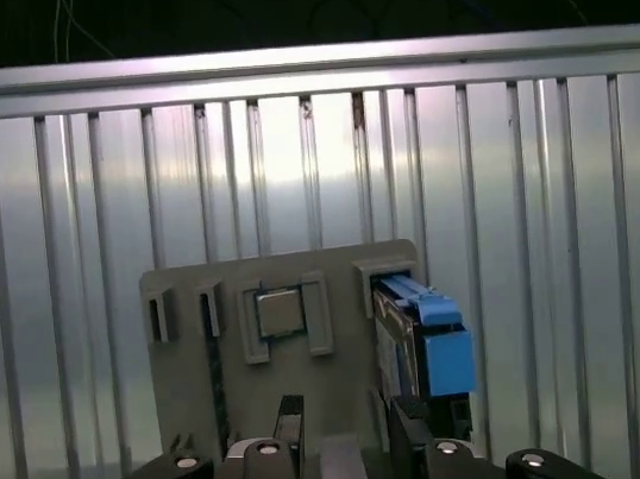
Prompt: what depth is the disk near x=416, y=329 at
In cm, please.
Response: Roughly 20.7 cm.

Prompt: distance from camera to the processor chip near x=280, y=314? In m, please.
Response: It's about 0.343 m away.

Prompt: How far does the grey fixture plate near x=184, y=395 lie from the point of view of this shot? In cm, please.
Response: Looks like 35.3 cm.

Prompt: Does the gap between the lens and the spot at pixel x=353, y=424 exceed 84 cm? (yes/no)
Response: no

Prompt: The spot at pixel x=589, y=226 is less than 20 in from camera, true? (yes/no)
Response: yes

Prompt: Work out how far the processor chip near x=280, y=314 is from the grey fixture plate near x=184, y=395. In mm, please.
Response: It's about 96 mm.

